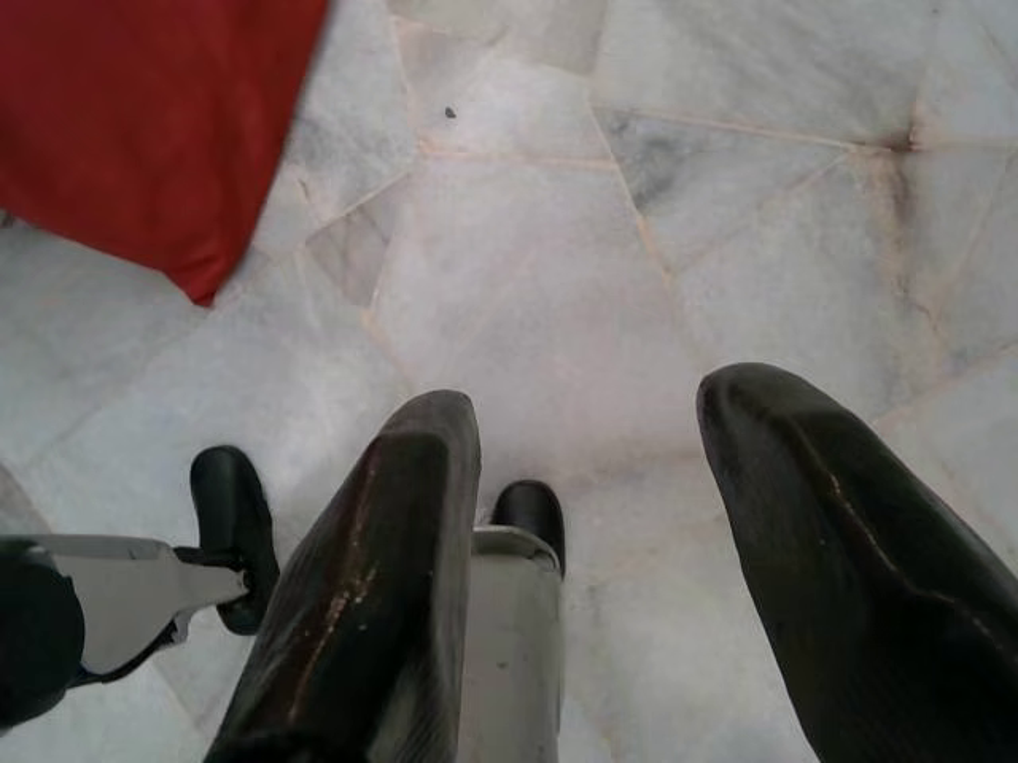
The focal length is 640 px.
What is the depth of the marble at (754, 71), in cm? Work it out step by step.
Actual size: about 32.6 cm
Endpoints: (595, 71), (923, 71)
Size in pixels = 923 - 595 = 328 px
Distance from the camera = focal length * actual size / size in pixels = 640 * 32.6 / 328 = 63.6 cm
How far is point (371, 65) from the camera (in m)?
0.67
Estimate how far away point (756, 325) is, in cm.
64.2
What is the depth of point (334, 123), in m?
0.67
